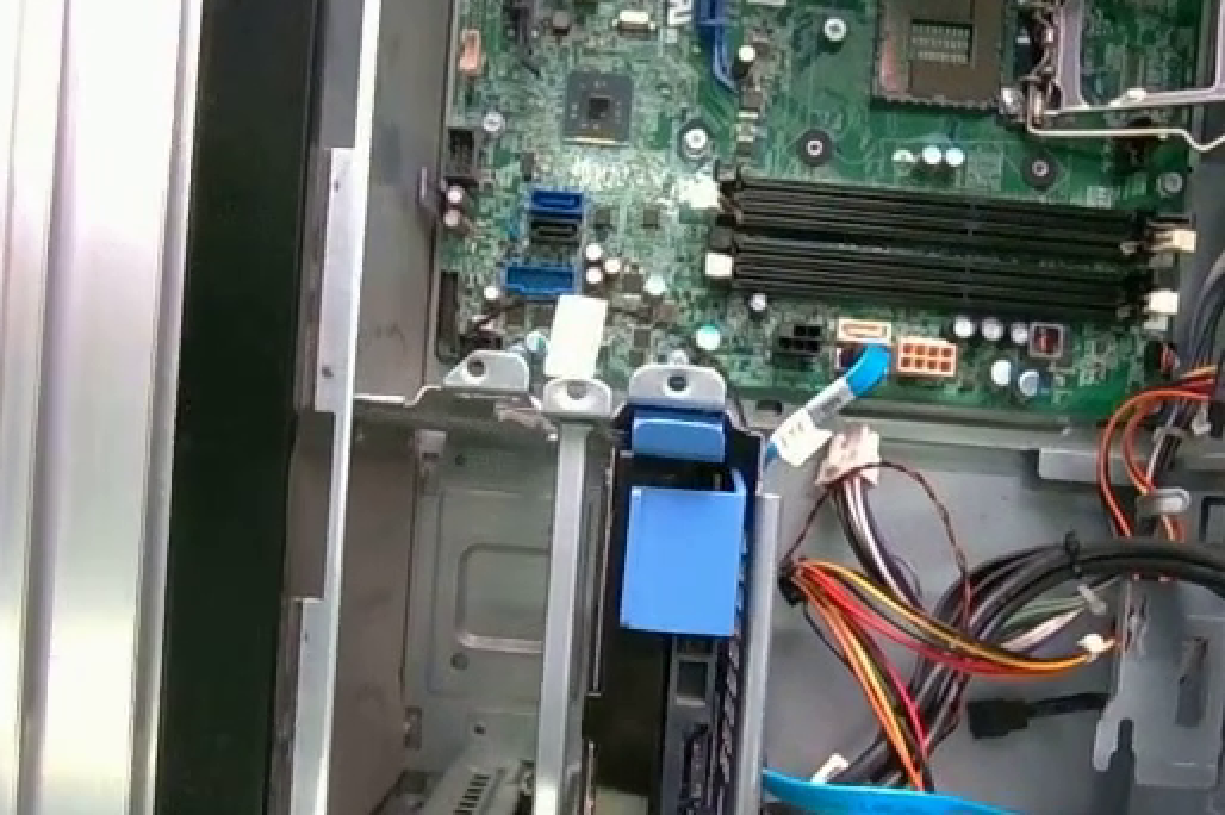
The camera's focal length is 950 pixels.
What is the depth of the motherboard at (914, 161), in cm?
31.2
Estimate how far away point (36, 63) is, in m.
0.321
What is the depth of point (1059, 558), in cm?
27.7
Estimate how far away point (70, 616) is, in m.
0.328
